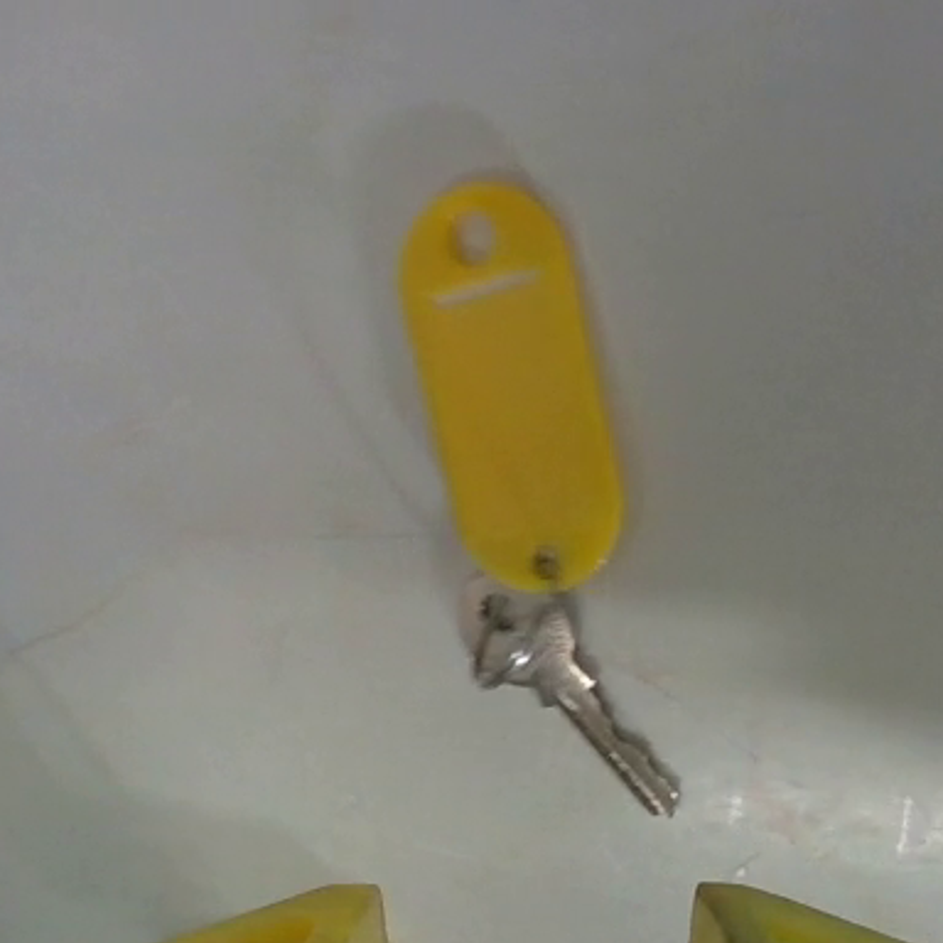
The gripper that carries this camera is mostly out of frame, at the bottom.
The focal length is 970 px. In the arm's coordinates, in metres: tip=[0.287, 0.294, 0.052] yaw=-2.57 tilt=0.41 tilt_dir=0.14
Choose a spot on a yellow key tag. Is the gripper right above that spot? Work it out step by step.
Yellow key tag: at (489, 283)
Where the gripper would land: (643, 768)
Offset right in the picture ≈ -0.020 m
Offset up in the picture ≈ 0.061 m
Picture right, in the arm's axes = (cos(yaw), sin(yaw)) = (cos(-2.57), sin(-2.57)) = (-0.841, -0.541)
Picture up, in the arm's axes = (-sin(yaw), cos(yaw)) = (0.541, -0.841)
Move = offset right · picture right + offset up · picture up = -0.020 · (-0.841, -0.541) + 0.061 · (0.541, -0.841) = (0.050, -0.040) m
Target = tip + move = (0.287, 0.294) + (0.050, -0.040) = (0.337, 0.254) m
Distance to move = √(0.050² + (-0.040)²) = 0.064 m
Lined up (within 0.02 m)? 0.064 ≥ 0.02, so no
